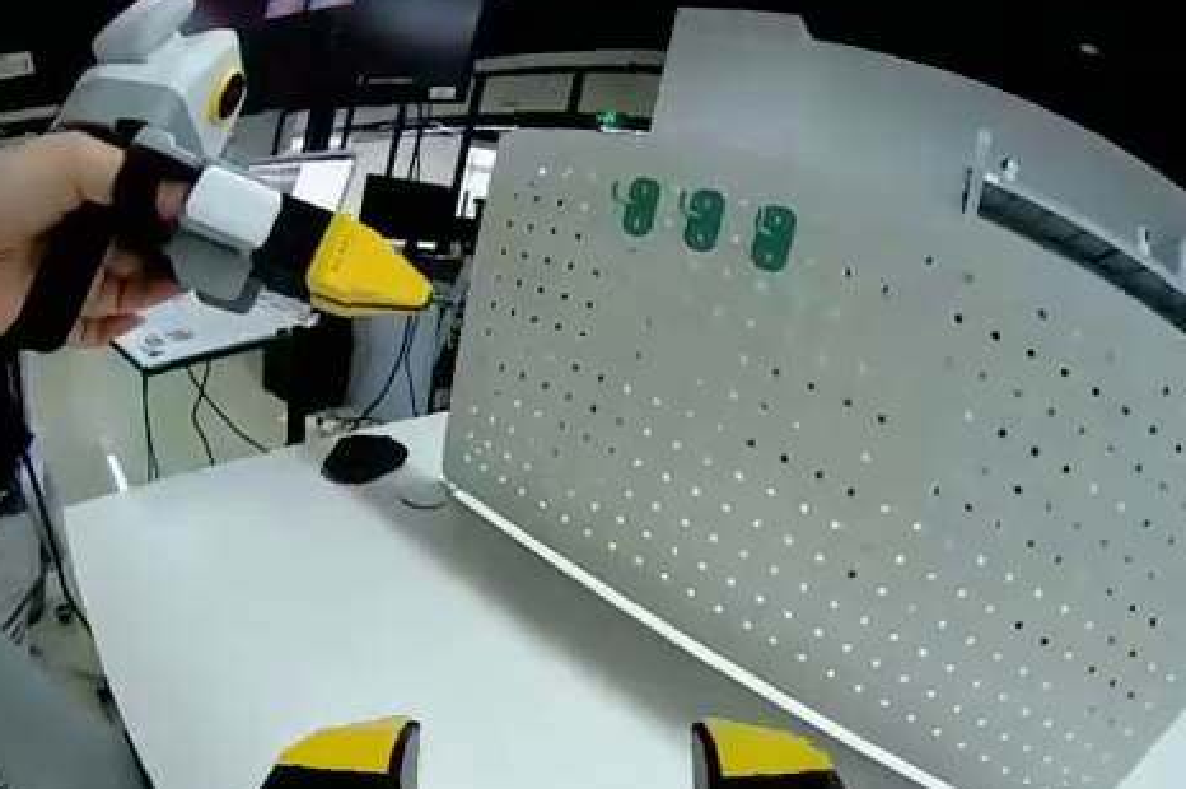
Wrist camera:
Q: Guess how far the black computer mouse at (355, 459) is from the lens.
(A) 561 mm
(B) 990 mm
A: (A) 561 mm
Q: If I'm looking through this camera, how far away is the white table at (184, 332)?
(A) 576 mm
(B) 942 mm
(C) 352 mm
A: (A) 576 mm
